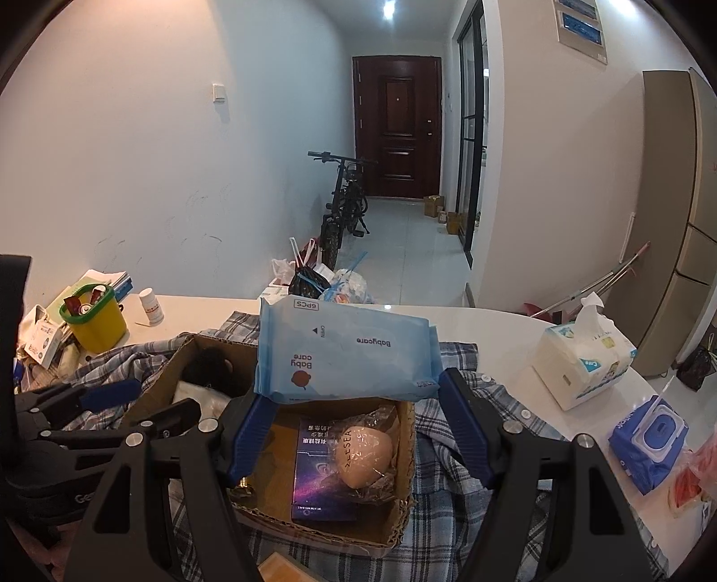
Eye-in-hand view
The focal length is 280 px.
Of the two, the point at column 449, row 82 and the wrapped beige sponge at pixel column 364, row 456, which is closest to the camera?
the wrapped beige sponge at pixel column 364, row 456
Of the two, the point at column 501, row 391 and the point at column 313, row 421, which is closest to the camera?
the point at column 313, row 421
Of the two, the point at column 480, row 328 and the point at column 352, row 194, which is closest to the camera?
the point at column 480, row 328
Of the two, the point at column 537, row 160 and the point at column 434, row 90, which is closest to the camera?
the point at column 537, row 160
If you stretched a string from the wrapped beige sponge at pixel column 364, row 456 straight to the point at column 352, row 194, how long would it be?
2.266 m
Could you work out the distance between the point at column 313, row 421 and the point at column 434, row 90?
4.030 m
